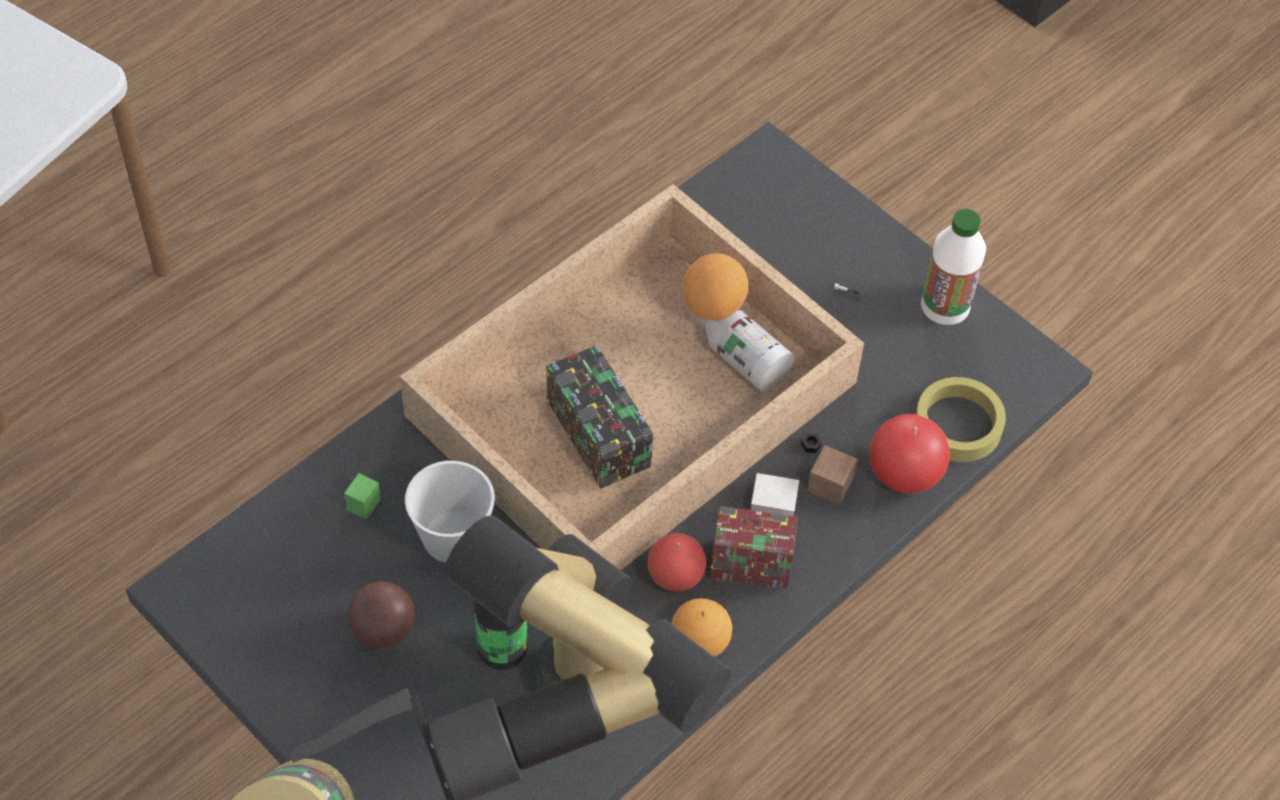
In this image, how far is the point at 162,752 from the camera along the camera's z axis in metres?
2.959

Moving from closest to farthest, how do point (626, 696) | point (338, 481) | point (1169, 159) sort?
point (626, 696) → point (338, 481) → point (1169, 159)

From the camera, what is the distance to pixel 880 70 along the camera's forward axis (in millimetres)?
3749

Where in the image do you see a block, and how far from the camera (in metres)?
(774, 495), 2.194 metres

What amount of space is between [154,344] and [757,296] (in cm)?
137.8

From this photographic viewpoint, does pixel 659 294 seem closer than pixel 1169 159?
Yes

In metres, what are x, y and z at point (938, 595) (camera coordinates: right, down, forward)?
(0.452, 0.296, 3.140)

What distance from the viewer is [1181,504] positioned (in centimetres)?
324.5

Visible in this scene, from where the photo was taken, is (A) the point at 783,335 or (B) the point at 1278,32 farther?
(B) the point at 1278,32

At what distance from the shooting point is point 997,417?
2.254 m

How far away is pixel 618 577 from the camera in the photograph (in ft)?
6.240

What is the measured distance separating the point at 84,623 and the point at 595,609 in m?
1.561

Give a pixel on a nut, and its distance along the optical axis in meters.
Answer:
(811, 447), 2.241 meters

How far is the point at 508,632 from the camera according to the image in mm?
2028

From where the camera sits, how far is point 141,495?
319.8 cm

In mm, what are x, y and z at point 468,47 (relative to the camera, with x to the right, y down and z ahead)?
(-310, -638, 3751)

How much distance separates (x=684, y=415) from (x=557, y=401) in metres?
0.143

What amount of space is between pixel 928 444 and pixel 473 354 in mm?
500

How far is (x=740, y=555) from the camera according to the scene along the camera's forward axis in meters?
2.110
